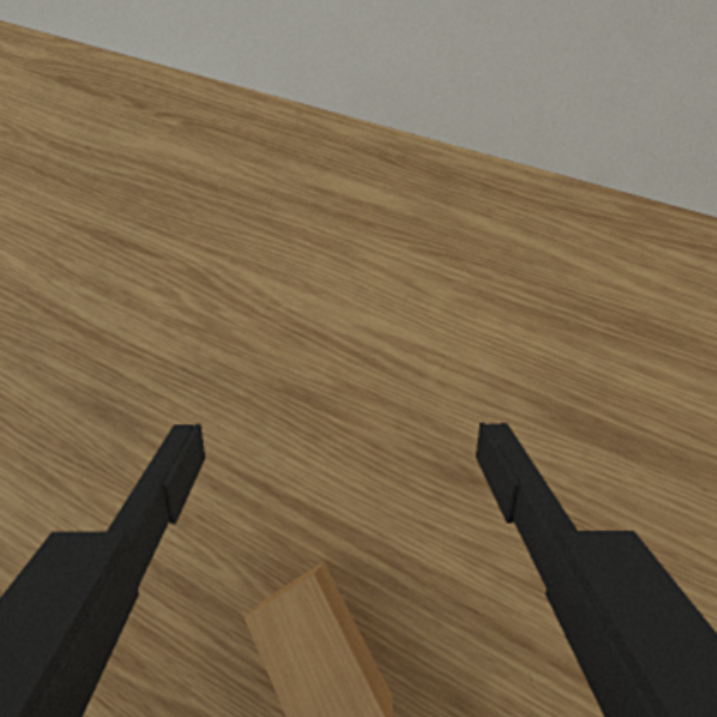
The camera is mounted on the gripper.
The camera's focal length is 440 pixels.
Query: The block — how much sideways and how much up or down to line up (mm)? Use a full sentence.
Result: To aim the arm at the block, jog it 8 millimetres left and 118 millimetres down.
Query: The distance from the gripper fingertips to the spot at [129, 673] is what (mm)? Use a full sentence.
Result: The spot at [129, 673] lies roughly 200 millimetres from the fingertips.
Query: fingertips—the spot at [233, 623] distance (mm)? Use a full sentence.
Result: The separation between the fingertips and the spot at [233, 623] measures 153 millimetres.
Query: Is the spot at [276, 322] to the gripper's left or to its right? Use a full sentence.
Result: With respect to the fingers, the spot at [276, 322] is located on the left.
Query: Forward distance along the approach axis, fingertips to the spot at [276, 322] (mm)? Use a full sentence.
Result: Moving straight along its axis, the tool tip reaches the level of the spot at [276, 322] after 134 millimetres.
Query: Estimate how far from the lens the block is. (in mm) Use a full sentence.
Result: The camera depth at the block is 201 millimetres.
